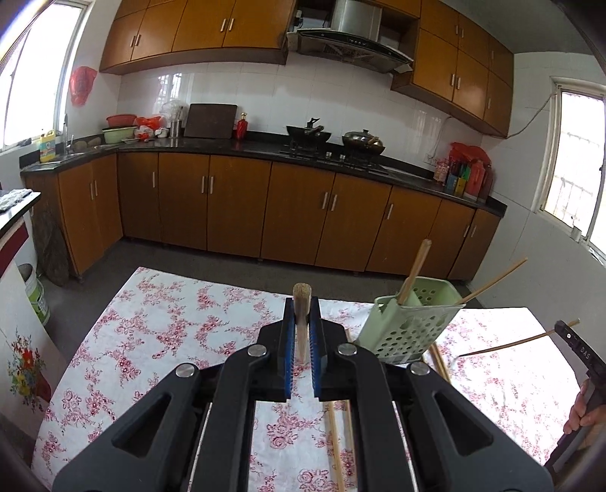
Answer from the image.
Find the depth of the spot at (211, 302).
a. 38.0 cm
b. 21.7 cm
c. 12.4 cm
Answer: a
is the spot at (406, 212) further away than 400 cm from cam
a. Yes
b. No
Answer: b
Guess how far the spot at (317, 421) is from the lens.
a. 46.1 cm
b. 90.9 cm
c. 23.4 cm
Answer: c
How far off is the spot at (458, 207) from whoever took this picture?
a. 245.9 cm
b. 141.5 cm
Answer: b
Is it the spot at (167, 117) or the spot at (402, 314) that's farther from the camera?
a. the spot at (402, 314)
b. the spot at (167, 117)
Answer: b
